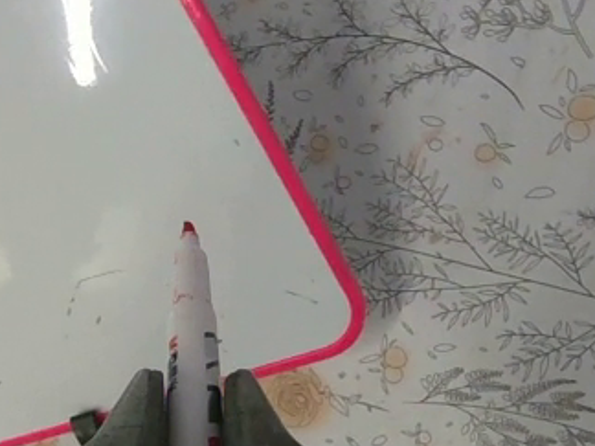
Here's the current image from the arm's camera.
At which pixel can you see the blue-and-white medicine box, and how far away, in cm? I don't see a blue-and-white medicine box.
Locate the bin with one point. I can't find the bin in this picture.
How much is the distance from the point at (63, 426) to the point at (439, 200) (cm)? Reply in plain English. In the real scene, the point at (63, 426) and the point at (439, 200) are separated by 21.1 cm, point to point.
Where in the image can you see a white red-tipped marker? (190, 307)
